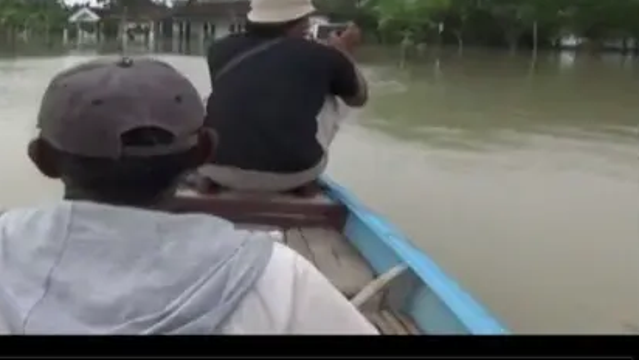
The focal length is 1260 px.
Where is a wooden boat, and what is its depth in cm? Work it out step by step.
Pixel: (355, 258)
Edge pixels: (179, 190), (504, 332)
Size in pixels = sqrt((504 - 179)^2 + (332 - 190)^2) = 355 px
True size ≈ 128.2 cm
Distance = focal length * true size / size in pixels = 1260 * 128.2 / 355 = 455.0 cm
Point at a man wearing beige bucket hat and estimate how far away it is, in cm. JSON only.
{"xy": [278, 95], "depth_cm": 483.6}
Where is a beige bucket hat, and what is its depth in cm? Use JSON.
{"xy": [279, 3], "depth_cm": 473.9}
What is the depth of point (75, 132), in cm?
313.7
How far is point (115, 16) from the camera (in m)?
4.946
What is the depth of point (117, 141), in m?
3.125
